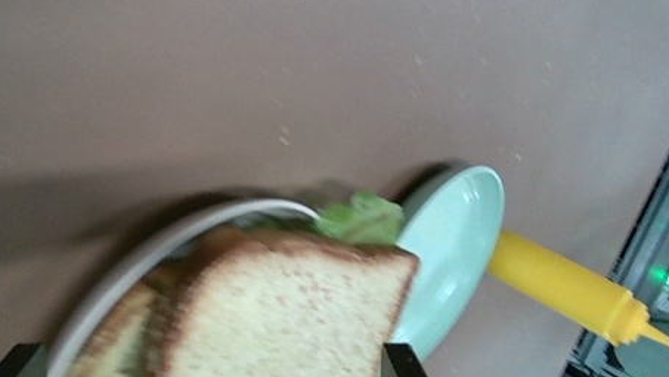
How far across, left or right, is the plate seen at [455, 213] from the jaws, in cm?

Right by 19 centimeters

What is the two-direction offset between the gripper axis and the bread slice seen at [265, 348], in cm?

Right by 2 centimeters and down by 5 centimeters

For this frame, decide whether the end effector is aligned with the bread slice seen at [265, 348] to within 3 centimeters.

No

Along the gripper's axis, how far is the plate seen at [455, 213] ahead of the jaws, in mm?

Around 337 millimeters

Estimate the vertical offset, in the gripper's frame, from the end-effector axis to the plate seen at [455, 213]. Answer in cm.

Down by 3 centimeters

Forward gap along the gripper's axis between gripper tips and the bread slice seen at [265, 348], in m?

Around 0.11 meters

